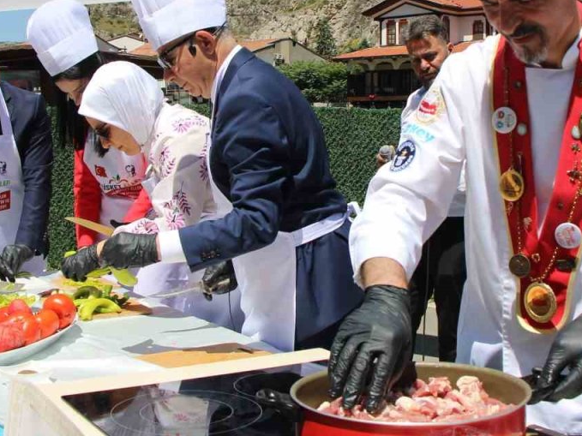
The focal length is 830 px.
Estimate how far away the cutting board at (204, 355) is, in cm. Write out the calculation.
Endpoints: (146, 362), (258, 348)
Physical size ≈ 28.7 cm
Size in pixels = sqrt((258 - 146)^2 + (362 - 348)^2) = 113 px
Depth = focal length * physical size / size in pixels = 830 * 28.7 / 113 = 210.8 cm
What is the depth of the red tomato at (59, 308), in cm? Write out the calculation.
Endpoints: (47, 295), (72, 323)
Physical size ≈ 11.1 cm
Size in pixels = sqrt((72 - 47)^2 + (323 - 295)^2) = 38 px
Depth = focal length * physical size / size in pixels = 830 * 11.1 / 38 = 242.4 cm
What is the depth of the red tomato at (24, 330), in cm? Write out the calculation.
Endpoints: (20, 314), (29, 344)
Physical size ≈ 8.5 cm
Size in pixels = sqrt((29 - 20)^2 + (344 - 314)^2) = 31 px
Depth = focal length * physical size / size in pixels = 830 * 8.5 / 31 = 227.6 cm
